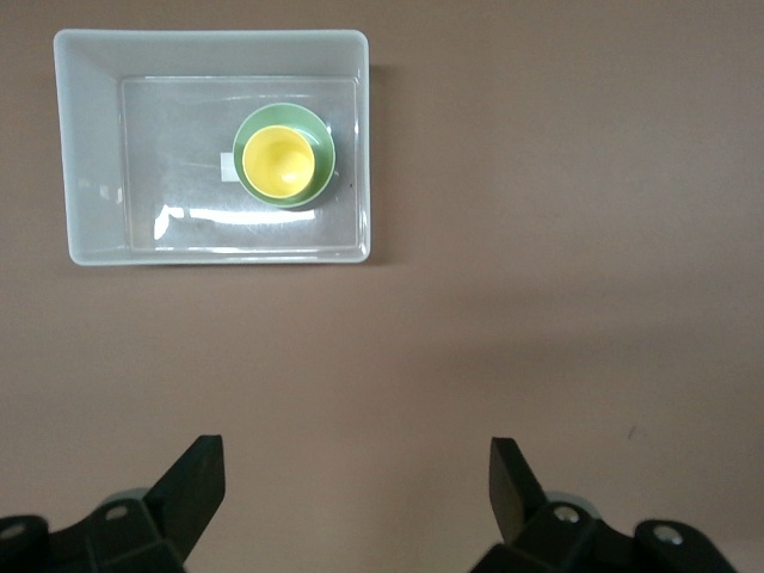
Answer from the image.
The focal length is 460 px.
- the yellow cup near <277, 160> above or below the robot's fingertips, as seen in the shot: above
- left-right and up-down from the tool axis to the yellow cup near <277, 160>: left 11.3cm, up 17.8cm
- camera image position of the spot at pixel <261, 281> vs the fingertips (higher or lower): higher
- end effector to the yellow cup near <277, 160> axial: 37.5cm
